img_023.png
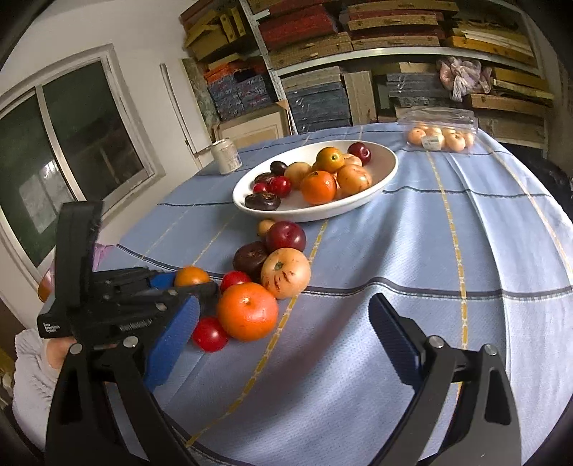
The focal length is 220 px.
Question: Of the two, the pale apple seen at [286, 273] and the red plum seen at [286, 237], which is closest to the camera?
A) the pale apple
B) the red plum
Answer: A

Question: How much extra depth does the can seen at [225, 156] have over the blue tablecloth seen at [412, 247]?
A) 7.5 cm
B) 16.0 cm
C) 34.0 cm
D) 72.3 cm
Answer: C

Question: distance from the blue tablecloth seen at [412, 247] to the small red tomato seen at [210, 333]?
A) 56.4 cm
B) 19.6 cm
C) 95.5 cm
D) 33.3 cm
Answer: B

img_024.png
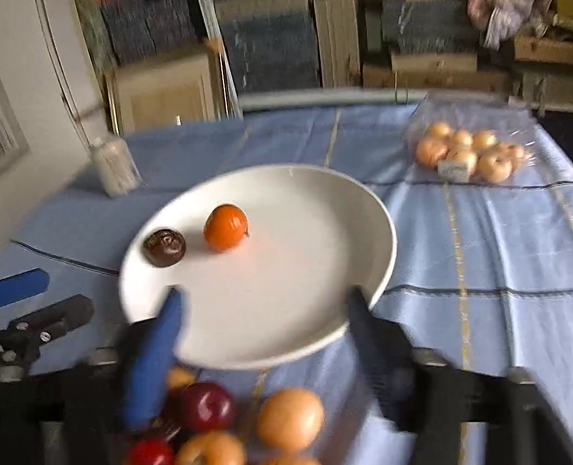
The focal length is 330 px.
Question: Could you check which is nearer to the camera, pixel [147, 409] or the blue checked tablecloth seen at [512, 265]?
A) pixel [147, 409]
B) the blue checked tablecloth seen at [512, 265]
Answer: A

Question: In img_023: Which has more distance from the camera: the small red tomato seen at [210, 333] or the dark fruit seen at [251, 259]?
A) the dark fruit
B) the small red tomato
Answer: A

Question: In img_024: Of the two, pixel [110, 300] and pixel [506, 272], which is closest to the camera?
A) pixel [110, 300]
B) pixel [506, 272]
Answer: B

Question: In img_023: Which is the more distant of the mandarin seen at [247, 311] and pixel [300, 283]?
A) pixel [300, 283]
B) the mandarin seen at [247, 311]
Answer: A

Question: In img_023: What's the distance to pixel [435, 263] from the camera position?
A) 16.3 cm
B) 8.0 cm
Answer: A

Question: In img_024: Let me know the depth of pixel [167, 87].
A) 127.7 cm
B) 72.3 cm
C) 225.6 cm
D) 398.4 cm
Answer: A

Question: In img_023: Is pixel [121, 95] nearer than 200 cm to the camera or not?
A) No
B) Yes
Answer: B

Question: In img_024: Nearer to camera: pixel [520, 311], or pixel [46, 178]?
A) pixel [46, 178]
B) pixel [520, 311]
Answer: B

